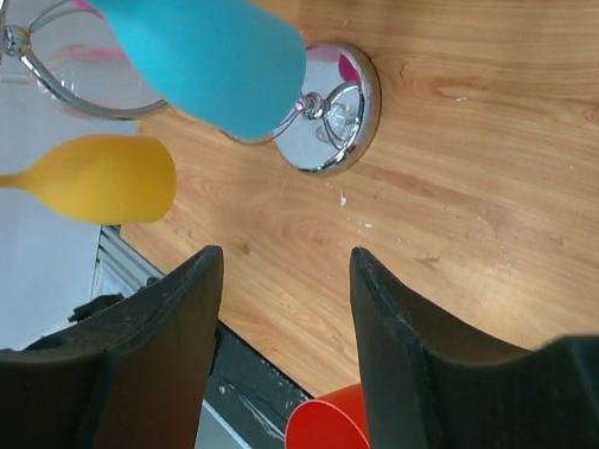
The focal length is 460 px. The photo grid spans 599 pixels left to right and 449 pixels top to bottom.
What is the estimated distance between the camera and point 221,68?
9.84 inches

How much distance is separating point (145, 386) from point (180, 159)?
0.664m

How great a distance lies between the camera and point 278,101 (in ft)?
0.924

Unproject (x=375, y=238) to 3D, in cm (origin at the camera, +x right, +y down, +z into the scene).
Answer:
(7.7, 1.4, 47.1)

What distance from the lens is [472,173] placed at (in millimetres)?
398

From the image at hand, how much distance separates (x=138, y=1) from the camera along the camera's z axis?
232mm

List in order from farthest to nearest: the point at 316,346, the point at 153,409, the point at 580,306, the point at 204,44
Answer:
1. the point at 316,346
2. the point at 580,306
3. the point at 204,44
4. the point at 153,409

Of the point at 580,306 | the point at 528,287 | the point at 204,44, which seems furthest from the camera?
the point at 528,287

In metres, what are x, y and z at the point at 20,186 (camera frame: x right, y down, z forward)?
(-0.206, -0.028, 0.339)

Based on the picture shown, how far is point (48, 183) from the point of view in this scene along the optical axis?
0.344m

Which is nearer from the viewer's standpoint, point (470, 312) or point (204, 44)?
point (204, 44)

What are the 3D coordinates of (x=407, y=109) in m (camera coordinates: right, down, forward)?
(0.104, -0.111, 0.438)

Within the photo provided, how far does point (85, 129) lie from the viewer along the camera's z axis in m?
0.817

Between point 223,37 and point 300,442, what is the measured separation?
0.273 meters

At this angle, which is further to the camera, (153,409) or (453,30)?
(453,30)

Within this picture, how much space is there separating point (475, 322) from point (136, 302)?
1.193 ft

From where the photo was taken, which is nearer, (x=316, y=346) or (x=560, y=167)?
(x=560, y=167)

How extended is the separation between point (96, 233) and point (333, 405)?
2.449ft

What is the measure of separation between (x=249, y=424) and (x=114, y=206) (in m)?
0.371

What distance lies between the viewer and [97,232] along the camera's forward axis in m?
0.910

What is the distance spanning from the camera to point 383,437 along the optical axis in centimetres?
9.4

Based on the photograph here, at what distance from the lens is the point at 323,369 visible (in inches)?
20.67

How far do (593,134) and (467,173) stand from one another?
0.100 m
